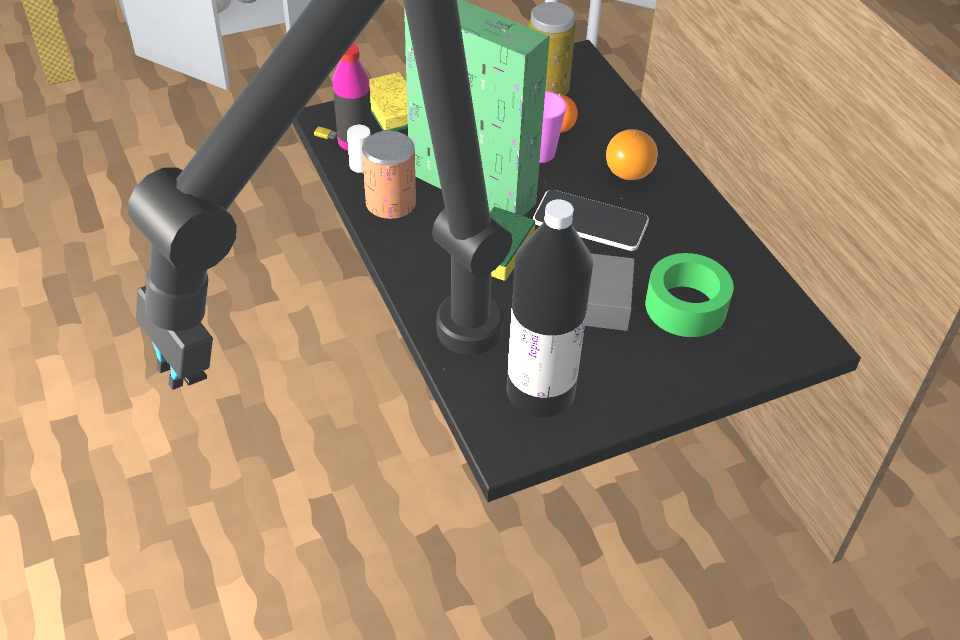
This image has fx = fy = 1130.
(1) Tell me the distance from the viewpoint to the bottle seen at column 548, row 315. No need to be exact.
Solution: ~1.3 m
(2) Tell me the distance from the viewpoint to the cylinder seen at column 354, row 146. No need to be exact.
Solution: ~1.7 m
(3) Tell me the distance from the viewpoint to the surface at column 456, row 129. No need to be exact.
Solution: ~1.2 m
(4) Tell me the distance from the viewpoint to the phone seen at column 600, row 220. No need to be exact.
Solution: ~1.6 m
(5) Tell me the distance from the viewpoint to the surface at column 386, row 166. No need to be exact.
Solution: ~1.6 m
(6) Tell me the distance from the viewpoint to the surface at column 784, row 349. No need to be exact.
Solution: ~1.5 m
(7) Which of the surface at column 660, row 262 or the surface at column 680, row 70 is the shorter distance from the camera?
Solution: the surface at column 660, row 262
